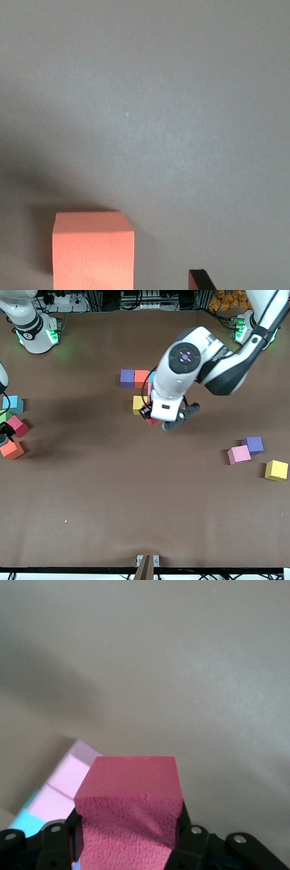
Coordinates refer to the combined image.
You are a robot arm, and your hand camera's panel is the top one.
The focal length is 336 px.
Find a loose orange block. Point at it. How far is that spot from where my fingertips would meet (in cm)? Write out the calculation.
Where the fingertips would meet: pixel (90, 274), depth ≈ 16.4 cm
Loose orange block: pixel (92, 261), depth ≈ 24.6 cm
Forward = object depth − fingertip depth = 24.6 − 16.4 = 8.2 cm
Right of the fingertips ≈ -0.4 cm
Down from the fingertips ≈ 2.0 cm
Distance = √(forward² + right² + down²) = √(8.2² + (-0.4)² + 2.0²) = 8.4 cm
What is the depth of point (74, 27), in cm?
28.3
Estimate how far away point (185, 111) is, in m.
0.30
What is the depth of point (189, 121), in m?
0.30
